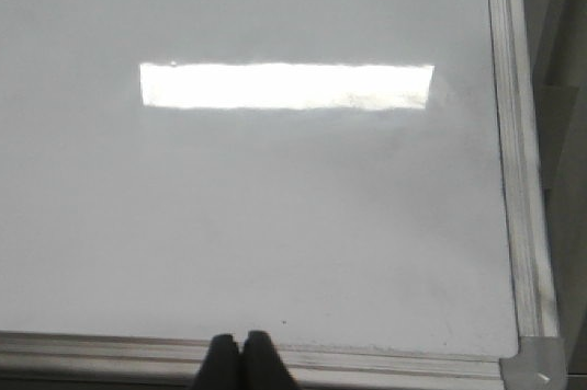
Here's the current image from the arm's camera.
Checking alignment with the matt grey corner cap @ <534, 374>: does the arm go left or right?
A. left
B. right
B.
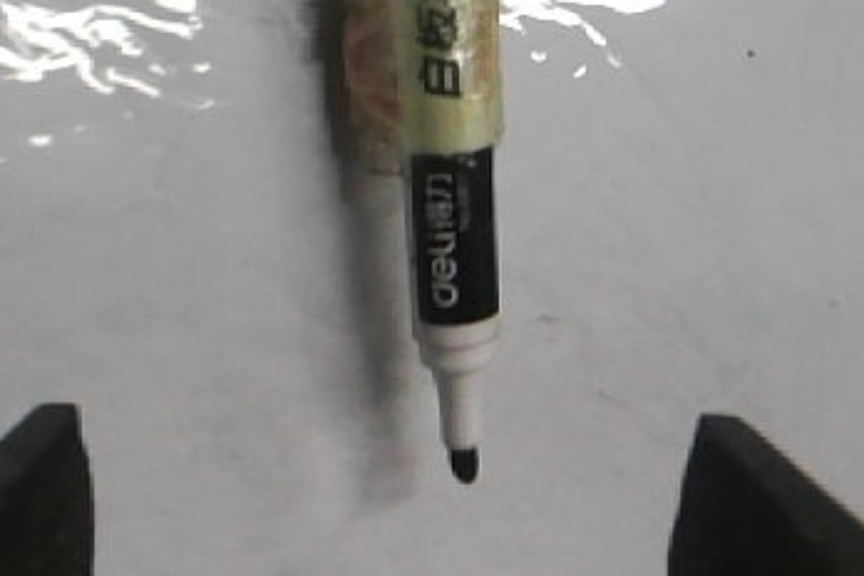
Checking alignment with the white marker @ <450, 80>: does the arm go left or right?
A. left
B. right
B.
